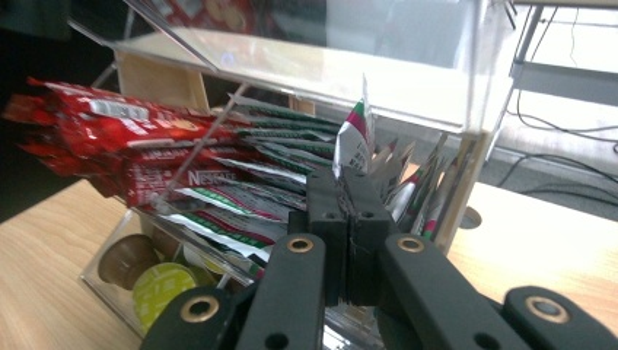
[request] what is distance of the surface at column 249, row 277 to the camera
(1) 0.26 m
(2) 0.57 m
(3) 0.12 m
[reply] 3
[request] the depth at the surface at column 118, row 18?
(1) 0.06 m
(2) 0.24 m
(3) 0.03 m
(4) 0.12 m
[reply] 2
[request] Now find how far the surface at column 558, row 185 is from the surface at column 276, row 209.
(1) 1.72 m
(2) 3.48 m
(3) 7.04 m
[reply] 1
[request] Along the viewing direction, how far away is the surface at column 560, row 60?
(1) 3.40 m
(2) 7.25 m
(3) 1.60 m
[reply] 3
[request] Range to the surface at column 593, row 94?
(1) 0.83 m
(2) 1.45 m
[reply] 2
